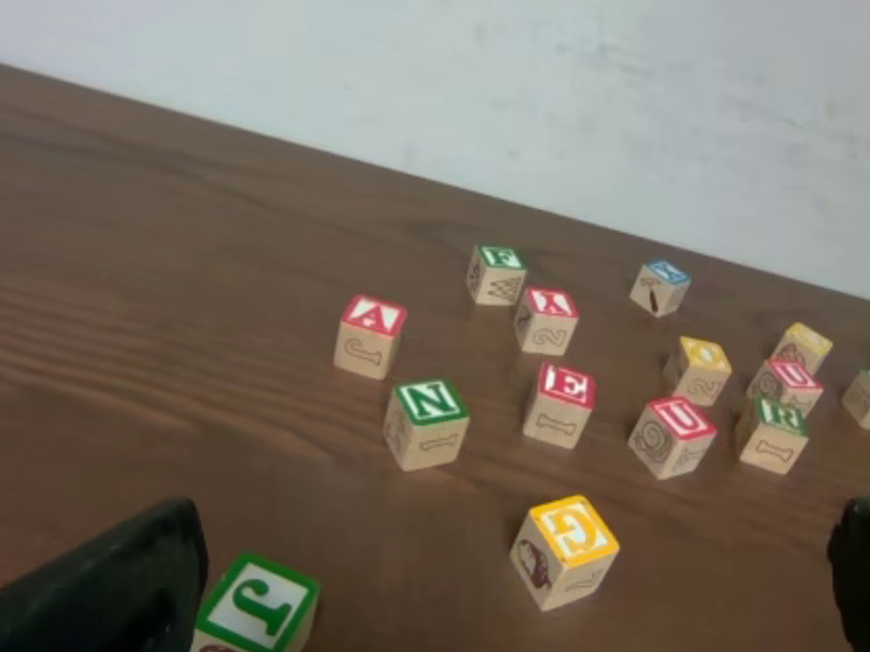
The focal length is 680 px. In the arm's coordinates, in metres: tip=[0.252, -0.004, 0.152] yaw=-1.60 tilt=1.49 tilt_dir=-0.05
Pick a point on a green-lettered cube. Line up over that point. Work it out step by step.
Green-lettered cube: pixel (428, 418)
Where the gripper would land: below the picture
Error right in the picture ≈ 0.001 m
Error up in the picture ≈ 0.172 m
Picture right, in the arm's axes = (cos(yaw), sin(yaw)) = (cos(-1.60), sin(-1.60)) = (-0.029, -1.000)
Picture up, in the arm's axes = (-sin(yaw), cos(yaw)) = (1.000, -0.029)
Move = error right · picture right + error up · picture up = 0.001 · (-0.029, -1.000) + 0.172 · (1.000, -0.029) = (0.172, -0.006) m
New position = tip + move = (0.252, -0.004) + (0.172, -0.006) = (0.424, -0.010) m
Distance to move = √(0.172² + (-0.006)²) = 0.172 m
Lined up before the move (within 0.02 m)? 0.172 ≥ 0.02, so no
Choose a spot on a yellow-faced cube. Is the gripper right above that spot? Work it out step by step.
Yellow-faced cube: pixel (696, 372)
Where the gripper would land: below the picture
Error right in the picture ≈ 0.160 m
Error up in the picture ≈ 0.273 m
Picture right, in the arm's axes = (cos(yaw), sin(yaw)) = (cos(-1.60), sin(-1.60)) = (-0.029, -1.000)
Picture up, in the arm's axes = (-sin(yaw), cos(yaw)) = (1.000, -0.029)
Move = error right · picture right + error up · picture up = 0.160 · (-0.029, -1.000) + 0.273 · (1.000, -0.029) = (0.268, -0.168) m
New position = tip + move = (0.252, -0.004) + (0.268, -0.168) = (0.520, -0.172) m
Distance to move = √(0.268² + (-0.168)²) = 0.316 m
Lined up (within 0.02 m)? 0.316 ≥ 0.02, so no
